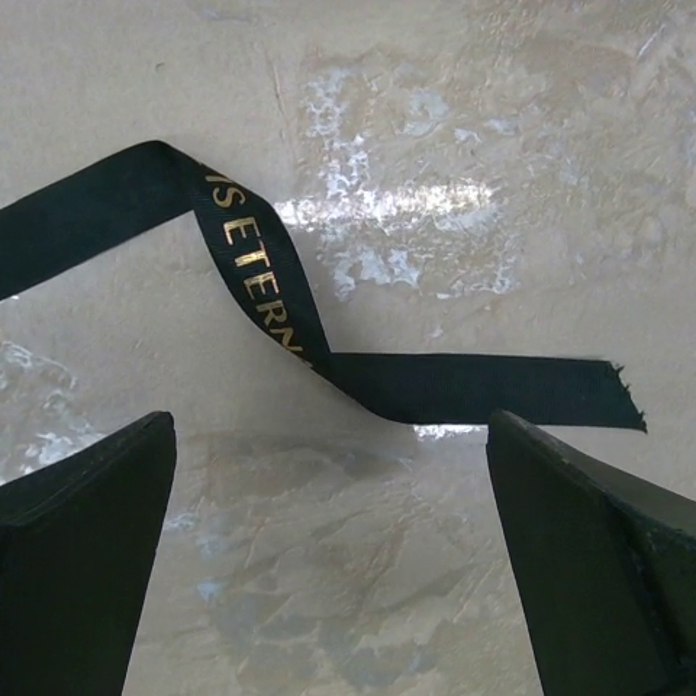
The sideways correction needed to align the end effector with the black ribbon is 0.06 m left.
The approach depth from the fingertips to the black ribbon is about 0.07 m.
